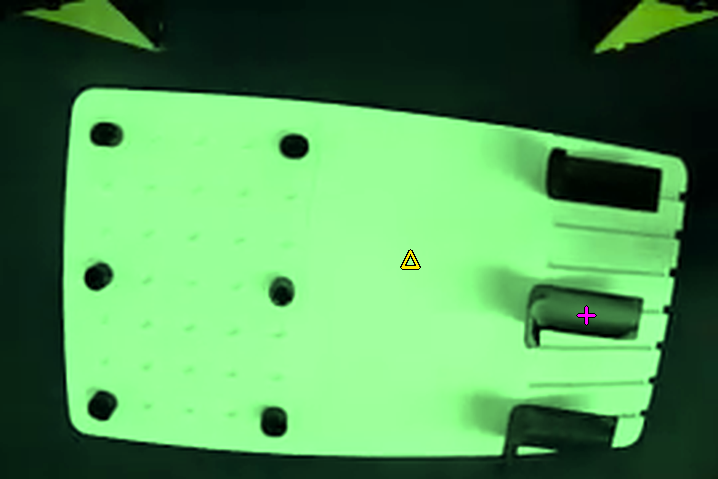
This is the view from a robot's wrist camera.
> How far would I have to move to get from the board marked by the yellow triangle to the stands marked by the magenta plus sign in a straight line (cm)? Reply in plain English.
The vector from the board marked by the yellow triangle to the stands marked by the magenta plus sign has a length of 8.2 centimetres.
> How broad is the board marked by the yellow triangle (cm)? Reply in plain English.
The board marked by the yellow triangle is approximately 15.7 centimetres in width.
